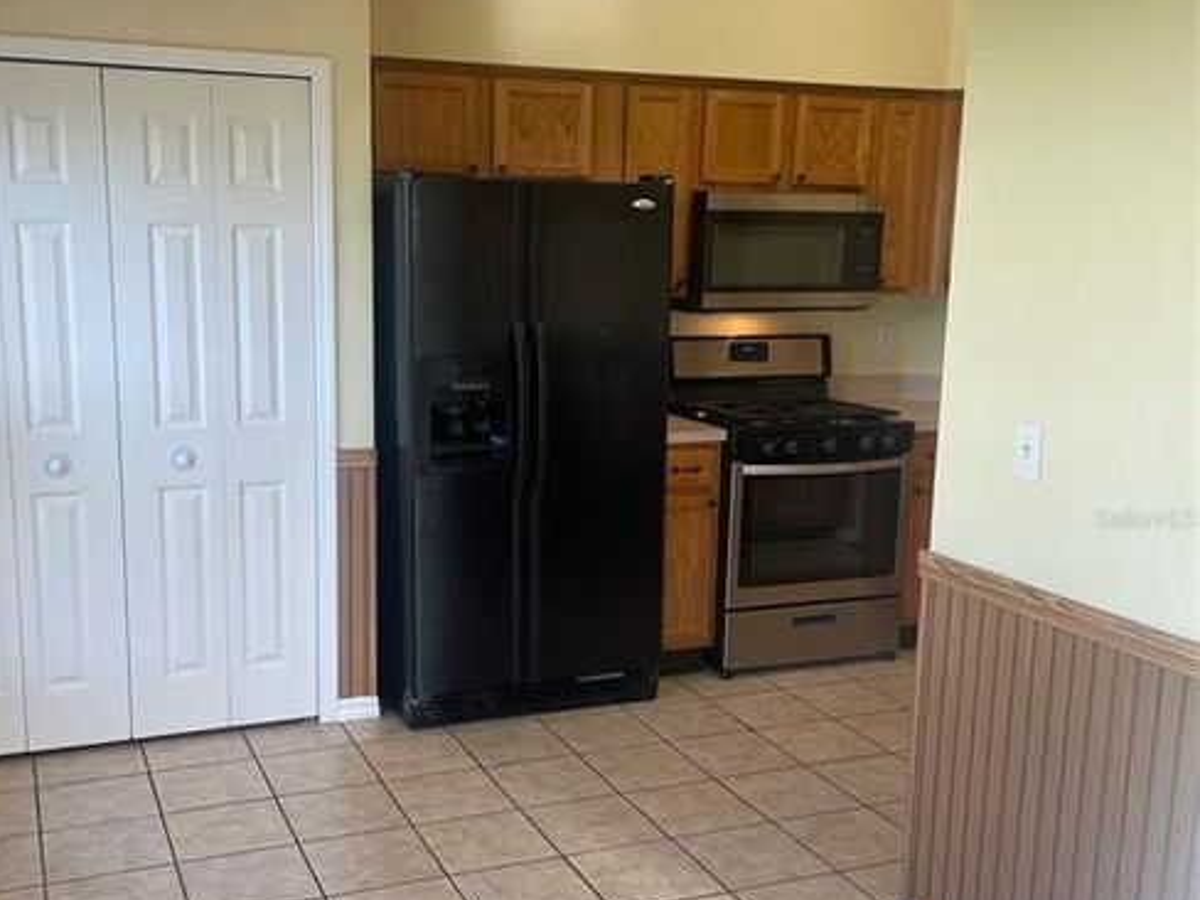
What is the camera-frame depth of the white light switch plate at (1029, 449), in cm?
261.3
